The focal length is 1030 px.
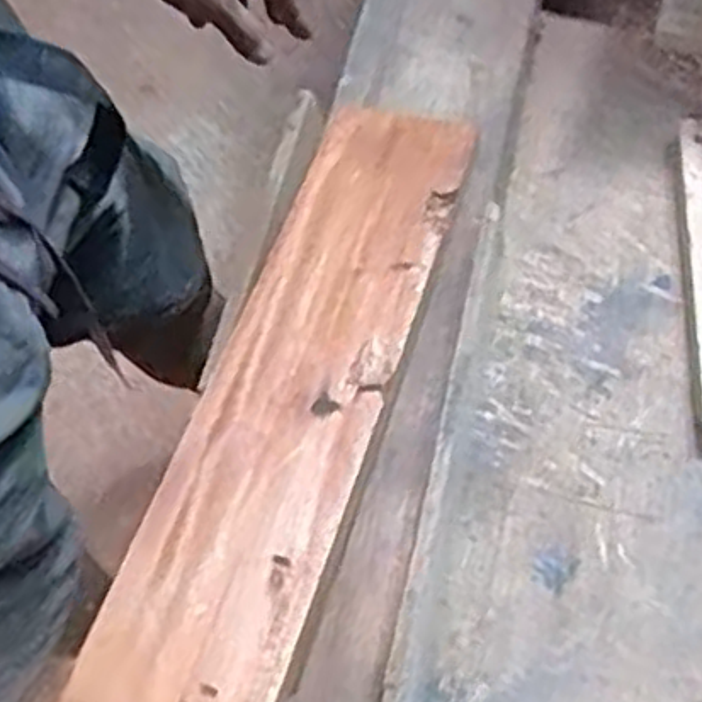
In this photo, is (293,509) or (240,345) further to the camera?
(240,345)

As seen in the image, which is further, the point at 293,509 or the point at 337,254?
the point at 337,254

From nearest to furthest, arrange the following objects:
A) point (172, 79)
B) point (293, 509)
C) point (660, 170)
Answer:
point (293, 509)
point (660, 170)
point (172, 79)

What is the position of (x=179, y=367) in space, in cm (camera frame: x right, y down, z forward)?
(-17.5, 1.7, 107.2)

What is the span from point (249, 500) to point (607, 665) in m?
0.252

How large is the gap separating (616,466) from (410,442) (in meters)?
0.152

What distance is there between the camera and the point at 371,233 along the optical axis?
0.693 meters

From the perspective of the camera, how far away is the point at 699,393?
0.696 m

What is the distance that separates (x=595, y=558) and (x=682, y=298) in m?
0.210

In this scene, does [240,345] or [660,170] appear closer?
[240,345]

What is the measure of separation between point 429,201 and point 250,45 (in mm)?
155

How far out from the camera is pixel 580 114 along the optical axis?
2.790ft

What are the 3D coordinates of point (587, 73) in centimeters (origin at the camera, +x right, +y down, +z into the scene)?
(20.4, -24.0, 87.5)

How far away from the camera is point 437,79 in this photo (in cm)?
80.3

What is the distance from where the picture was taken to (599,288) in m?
0.768

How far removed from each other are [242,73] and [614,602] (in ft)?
4.184

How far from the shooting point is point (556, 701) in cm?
63.2

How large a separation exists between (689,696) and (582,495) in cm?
14.4

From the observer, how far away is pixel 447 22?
2.704ft

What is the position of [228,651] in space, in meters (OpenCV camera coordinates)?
(-0.062, 0.154, 0.536)

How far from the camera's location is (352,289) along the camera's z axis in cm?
66.8

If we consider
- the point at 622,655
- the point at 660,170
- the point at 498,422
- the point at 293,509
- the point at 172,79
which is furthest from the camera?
the point at 172,79

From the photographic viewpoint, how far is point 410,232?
2.260 ft
